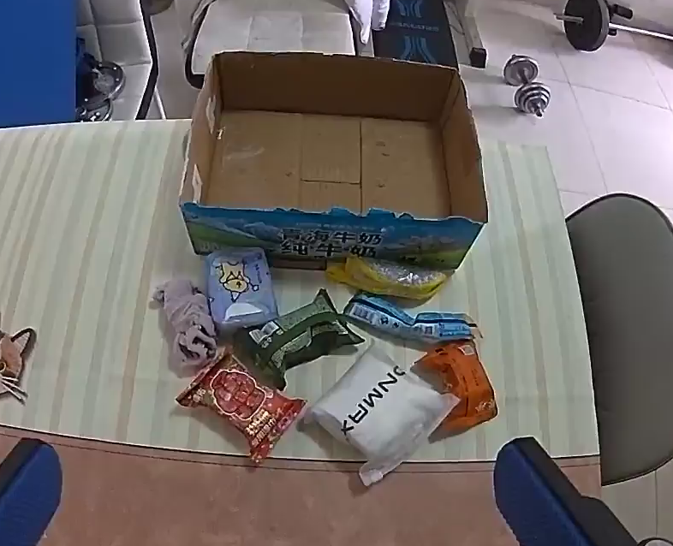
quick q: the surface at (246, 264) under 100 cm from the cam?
Yep.
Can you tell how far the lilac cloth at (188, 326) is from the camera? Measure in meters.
0.574 m.
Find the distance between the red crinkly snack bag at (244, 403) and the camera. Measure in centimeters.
54.2 cm.
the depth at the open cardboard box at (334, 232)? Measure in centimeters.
56.5 cm.
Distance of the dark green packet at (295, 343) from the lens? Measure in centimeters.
58.0 cm.
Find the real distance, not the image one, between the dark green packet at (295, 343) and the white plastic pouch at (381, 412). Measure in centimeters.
12.1 cm.
